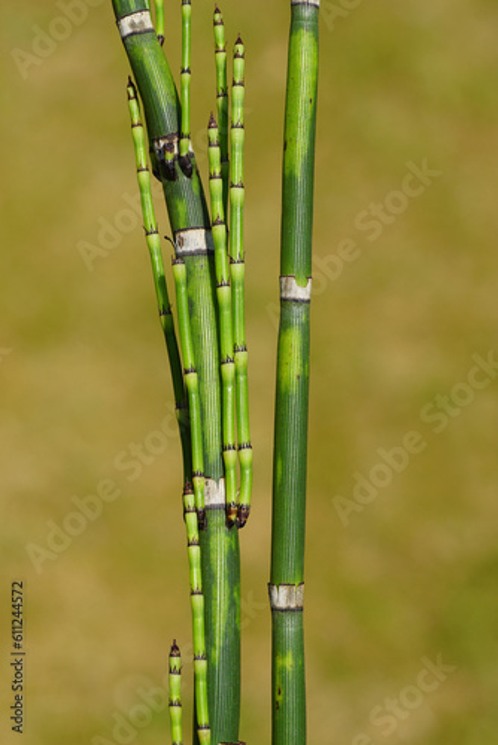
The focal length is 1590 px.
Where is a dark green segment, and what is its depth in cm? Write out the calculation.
Position in the image: (291, 444)
Endpoints: (285, 581), (294, 304)
Size in pixels = √((294 − 285)² + (581 − 304)²) = 277 px
Physical size ≈ 7.0 cm
Depth = focal length × physical size / size in pixels = 1590 × 7.0 / 277 = 40.2 cm
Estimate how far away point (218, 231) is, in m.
0.393
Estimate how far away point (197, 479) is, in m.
0.389
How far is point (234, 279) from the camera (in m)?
0.399
